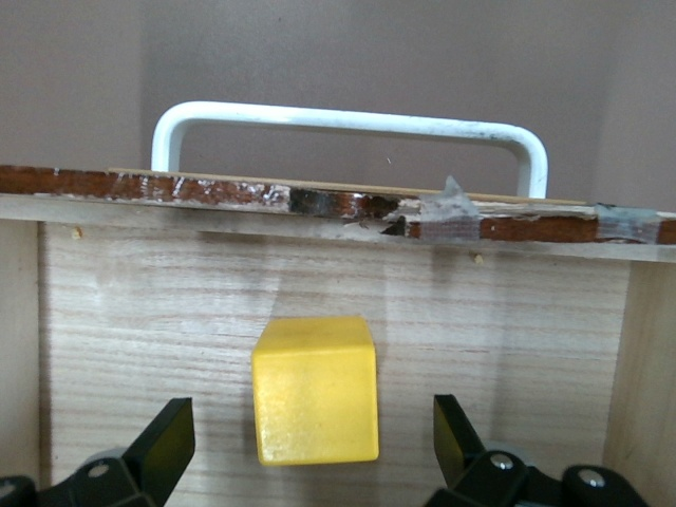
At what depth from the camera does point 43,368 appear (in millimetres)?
205

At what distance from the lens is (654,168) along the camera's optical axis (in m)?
0.316

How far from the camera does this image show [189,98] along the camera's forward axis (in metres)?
0.299

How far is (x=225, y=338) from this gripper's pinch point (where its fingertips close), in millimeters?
65

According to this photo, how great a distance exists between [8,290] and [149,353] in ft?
0.221

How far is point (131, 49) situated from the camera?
0.959 feet

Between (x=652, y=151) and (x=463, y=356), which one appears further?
(x=652, y=151)

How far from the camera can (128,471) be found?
0.104 metres

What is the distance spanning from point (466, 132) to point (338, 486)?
190mm

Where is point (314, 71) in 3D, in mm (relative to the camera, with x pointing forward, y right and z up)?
(298, -19, 134)

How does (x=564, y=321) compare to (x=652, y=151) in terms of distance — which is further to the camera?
(x=652, y=151)

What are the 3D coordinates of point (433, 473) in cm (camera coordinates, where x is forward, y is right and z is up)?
(21.8, 5.0, -11.8)

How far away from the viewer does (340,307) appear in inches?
8.05

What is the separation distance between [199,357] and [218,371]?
0.012m

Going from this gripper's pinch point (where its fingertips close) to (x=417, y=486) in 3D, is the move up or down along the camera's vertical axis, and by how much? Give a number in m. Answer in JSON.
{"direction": "down", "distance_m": 0.065}

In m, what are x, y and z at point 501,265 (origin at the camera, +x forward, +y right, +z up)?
(0.203, 0.080, -0.005)

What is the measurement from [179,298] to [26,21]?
250mm

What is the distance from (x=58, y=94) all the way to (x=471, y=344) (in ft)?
1.084

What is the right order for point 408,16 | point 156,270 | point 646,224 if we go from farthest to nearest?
point 408,16 > point 156,270 > point 646,224

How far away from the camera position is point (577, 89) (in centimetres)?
30.4

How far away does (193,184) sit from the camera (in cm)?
13.2

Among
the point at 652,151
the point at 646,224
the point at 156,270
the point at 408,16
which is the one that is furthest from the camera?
the point at 652,151

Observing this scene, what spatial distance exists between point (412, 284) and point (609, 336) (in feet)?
0.352

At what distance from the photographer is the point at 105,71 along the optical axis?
294mm

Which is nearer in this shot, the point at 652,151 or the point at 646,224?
the point at 646,224

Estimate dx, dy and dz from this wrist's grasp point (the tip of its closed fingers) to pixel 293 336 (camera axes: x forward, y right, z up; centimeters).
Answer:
(0.9, -0.9, 2.5)

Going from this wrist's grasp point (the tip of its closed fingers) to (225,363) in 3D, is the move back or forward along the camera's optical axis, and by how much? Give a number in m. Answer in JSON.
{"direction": "forward", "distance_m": 0.043}
